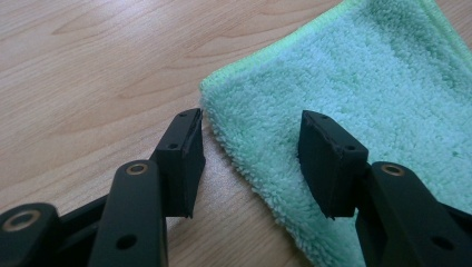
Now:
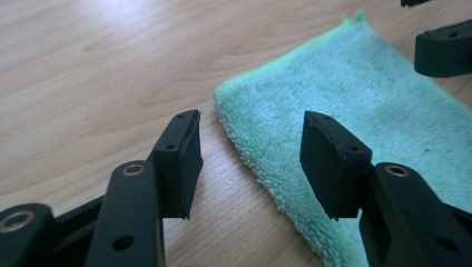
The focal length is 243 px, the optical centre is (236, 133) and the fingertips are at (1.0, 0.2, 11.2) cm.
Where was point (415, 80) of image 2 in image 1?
[445, 69]
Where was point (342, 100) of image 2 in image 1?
[354, 92]
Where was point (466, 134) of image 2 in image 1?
out of view
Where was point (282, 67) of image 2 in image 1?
[284, 50]
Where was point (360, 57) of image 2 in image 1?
[380, 38]
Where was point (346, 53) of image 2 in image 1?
[365, 33]
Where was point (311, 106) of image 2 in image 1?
[317, 99]
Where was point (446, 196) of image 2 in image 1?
out of view
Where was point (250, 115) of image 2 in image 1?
[242, 115]
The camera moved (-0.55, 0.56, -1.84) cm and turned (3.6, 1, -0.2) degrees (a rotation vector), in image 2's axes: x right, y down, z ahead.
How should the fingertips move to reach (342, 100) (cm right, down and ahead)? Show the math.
In image 1: (354, 92)
Lens distortion: small
Corrected for the turn = (354, 92) rotated by (-3.6, -1, 0.2) degrees = (348, 108)
Parallax in y = 108 − 100 = 8 px, too small to triangulate
Estimated depth ≈ 13.4 cm
Right of the camera = (x − centre x) × depth / focal length = (342 − 236) × 13.4 / 243 = 5.8 cm
Down from the camera = (y − centre y) × depth / focal length = (100 − 133) × 13.4 / 243 = -1.8 cm
Offset = (right, down, depth) − fingertips = (5.8, -1.8, 13.4) − (1.0, 0.2, 11.2) = (4.8, -2.0, 2.2) cm
Between the fingers? no
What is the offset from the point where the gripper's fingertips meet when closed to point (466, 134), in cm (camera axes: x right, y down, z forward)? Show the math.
In image 1: out of view, so can't triangulate
Estimated depth ≈ 12.5 cm
Right of the camera ≈ 12.0 cm
Down from the camera ≈ 0.0 cm
Offset = (right, down, depth) − fingertips = (12.0, 0.0, 12.5) − (1.0, 0.2, 11.2) = (11.0, -0.2, 1.3) cm
Between the fingers? no
